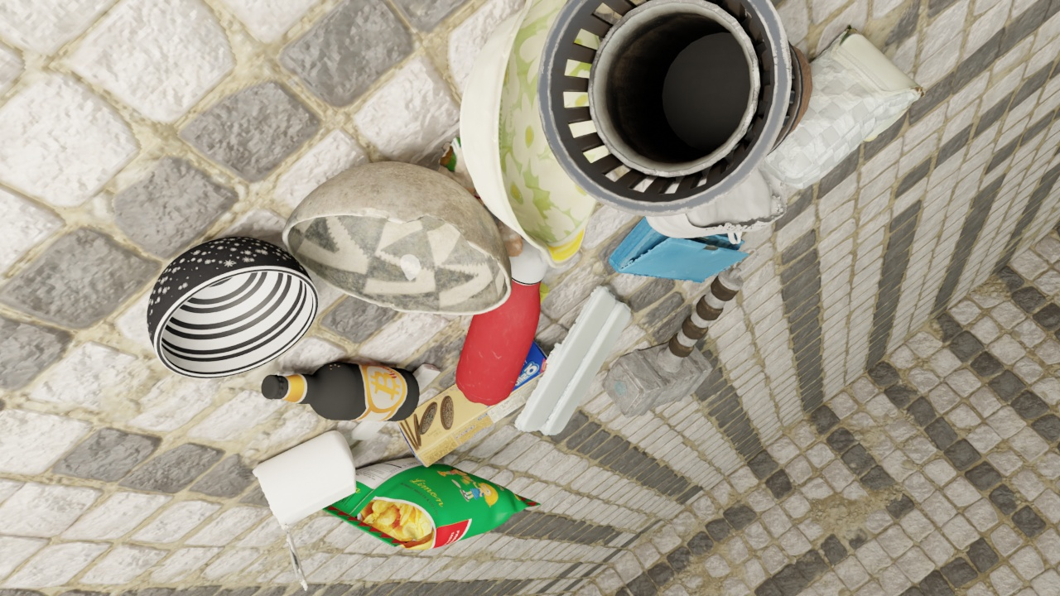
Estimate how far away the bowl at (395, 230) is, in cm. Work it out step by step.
Opposite edges: (289, 215), (510, 289)
Actual size across the line of sight ≈ 18.3 cm
Apparent size = sqrt((510 - 289)^2 + (289 - 215)^2) = 233 px
Focal length ≈ 760 px
Distance = focal length * actual size / apparent size = 760 * 18.3 / 233 = 59.7 cm
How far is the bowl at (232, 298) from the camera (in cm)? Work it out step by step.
Opposite edges: (147, 307), (317, 307)
Actual size across the line of sight ≈ 12.8 cm
Apparent size = 317 - 147 = 170 px
Distance = focal length * actual size / apparent size = 760 * 12.8 / 170 = 57.2 cm
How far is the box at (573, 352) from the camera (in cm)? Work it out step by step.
Opposite edges: (612, 293), (527, 432)
Actual size across the line of sight ≈ 21.3 cm
Apparent size = sqrt((612 - 527)^2 + (432 - 293)^2) = 163 px
Distance = focal length * actual size / apparent size = 760 * 21.3 / 163 = 99.3 cm
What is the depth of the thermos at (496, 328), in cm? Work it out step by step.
Opposite edges: (535, 247), (472, 402)
Actual size across the line of sight ≈ 18.5 cm
Apparent size = sqrt((535 - 472)^2 + (402 - 247)^2) = 167 px
Distance = focal length * actual size / apparent size = 760 * 18.5 / 167 = 84.2 cm
